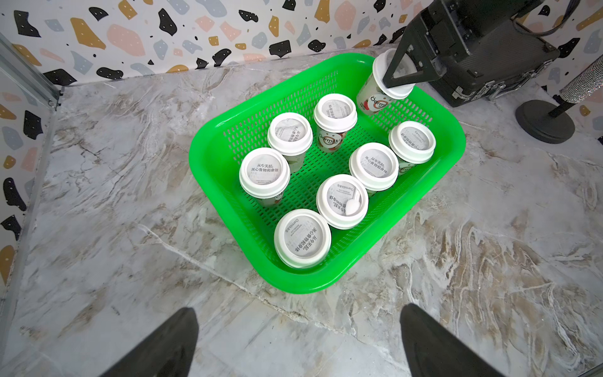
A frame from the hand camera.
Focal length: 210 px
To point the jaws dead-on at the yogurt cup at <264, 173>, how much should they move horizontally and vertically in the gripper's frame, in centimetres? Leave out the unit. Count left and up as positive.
[4.7, -2.1]
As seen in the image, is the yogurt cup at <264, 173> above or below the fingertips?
above
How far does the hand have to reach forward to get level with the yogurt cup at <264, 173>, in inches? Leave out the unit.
8.6
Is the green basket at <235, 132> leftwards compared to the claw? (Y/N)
Y
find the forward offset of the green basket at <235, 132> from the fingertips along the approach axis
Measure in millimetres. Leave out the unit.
276
